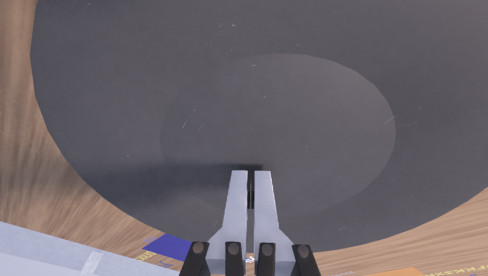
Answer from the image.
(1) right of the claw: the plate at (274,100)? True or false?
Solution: true
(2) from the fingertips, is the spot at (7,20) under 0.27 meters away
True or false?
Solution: true
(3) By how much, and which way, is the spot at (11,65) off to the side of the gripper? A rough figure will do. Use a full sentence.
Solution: The side-to-side move that centers the gripper on the spot at (11,65) is 0.11 meters left.
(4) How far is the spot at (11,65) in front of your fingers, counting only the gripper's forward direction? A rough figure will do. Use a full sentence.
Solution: To be level with the spot at (11,65), the gripper must still advance 0.01 meters.
